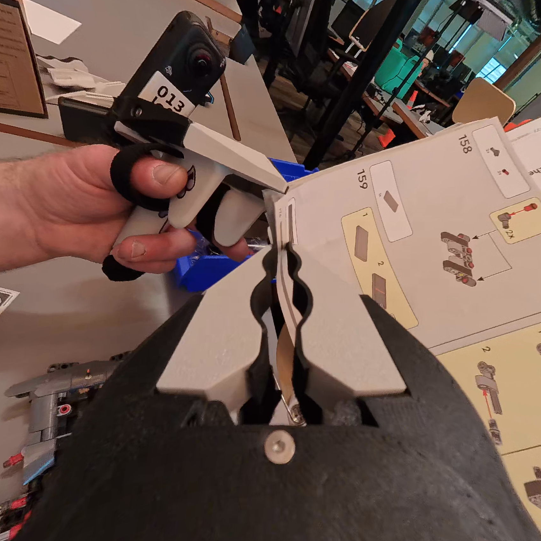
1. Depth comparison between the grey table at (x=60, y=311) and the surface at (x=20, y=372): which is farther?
I'd go with the grey table at (x=60, y=311).
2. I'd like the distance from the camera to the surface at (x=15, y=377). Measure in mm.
Approximately 252 mm.
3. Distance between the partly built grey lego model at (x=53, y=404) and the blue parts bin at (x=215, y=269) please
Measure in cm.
I'd say 18.4 cm.
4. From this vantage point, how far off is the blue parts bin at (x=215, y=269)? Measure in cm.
I'd estimate 31.8 cm.
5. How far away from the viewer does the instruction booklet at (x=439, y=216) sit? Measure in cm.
Maybe 16.4 cm.
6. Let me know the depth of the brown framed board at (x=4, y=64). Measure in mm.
It's 361 mm away.
